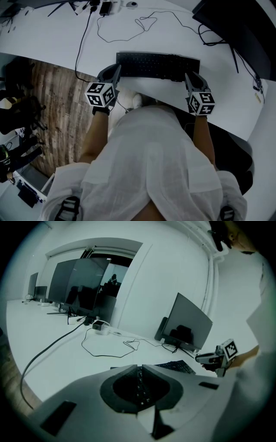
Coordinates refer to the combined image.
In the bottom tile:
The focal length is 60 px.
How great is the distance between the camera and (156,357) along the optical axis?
355mm

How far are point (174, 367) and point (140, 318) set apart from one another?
0.521m

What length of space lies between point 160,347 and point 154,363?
0.243 m

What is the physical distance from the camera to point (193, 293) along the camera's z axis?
2.101 ft

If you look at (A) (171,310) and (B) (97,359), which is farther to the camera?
(A) (171,310)

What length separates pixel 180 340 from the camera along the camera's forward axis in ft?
1.732

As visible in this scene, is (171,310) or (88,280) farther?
(171,310)

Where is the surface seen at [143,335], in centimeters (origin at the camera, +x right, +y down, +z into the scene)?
(5.7, 4.5, 71.2)

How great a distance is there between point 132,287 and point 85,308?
0.459 m

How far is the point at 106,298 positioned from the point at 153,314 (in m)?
0.470

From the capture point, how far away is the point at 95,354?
21.5 cm

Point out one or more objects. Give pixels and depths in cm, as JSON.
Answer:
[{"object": "keys", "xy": [177, 367], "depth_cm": 26.2}]

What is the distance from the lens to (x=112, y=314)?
0.589 metres

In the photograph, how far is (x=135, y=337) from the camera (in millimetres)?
536

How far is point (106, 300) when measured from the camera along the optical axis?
0.475m

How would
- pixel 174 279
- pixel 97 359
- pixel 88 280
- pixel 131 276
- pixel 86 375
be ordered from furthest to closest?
pixel 174 279
pixel 131 276
pixel 88 280
pixel 97 359
pixel 86 375

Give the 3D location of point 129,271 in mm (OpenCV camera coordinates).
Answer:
(-87, -568, 488)

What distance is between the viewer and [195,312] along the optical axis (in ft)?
1.505
